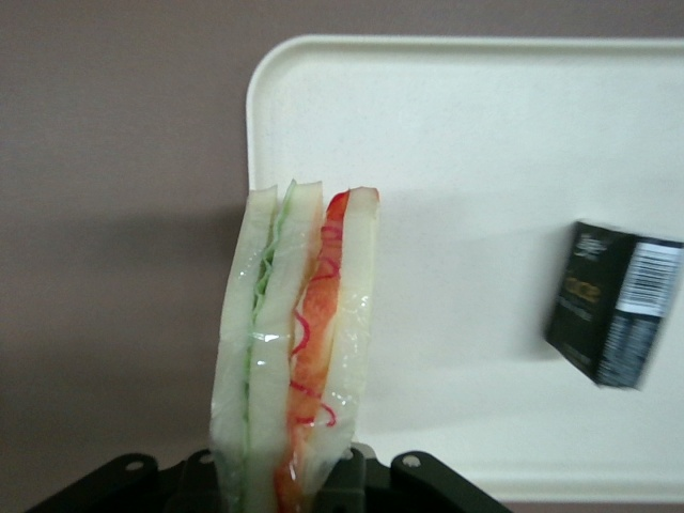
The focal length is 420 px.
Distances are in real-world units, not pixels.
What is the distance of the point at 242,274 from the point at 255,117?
13.0cm

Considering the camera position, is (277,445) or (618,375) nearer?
(277,445)

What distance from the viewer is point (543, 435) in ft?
0.85

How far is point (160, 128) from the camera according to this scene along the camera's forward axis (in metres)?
0.22

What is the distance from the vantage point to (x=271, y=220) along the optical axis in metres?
0.13

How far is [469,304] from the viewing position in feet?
0.79

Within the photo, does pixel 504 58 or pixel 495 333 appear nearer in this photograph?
pixel 504 58

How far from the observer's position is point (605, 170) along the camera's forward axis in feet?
0.73

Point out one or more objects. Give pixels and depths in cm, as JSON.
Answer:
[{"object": "sandwich", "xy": [295, 354], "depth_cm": 10.3}]

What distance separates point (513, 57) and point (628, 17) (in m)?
0.06

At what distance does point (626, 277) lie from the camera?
7.30 inches

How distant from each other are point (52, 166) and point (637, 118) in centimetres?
31.5

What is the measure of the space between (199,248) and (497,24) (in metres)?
0.20

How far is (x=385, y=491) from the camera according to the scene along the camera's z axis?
98 mm

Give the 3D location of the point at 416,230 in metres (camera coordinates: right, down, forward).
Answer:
(0.040, -0.018, 0.231)

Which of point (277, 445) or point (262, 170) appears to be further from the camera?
point (262, 170)

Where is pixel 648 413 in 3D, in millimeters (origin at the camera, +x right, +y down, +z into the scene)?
(189, 94, 257)

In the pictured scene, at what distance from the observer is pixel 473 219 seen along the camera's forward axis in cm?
22.9
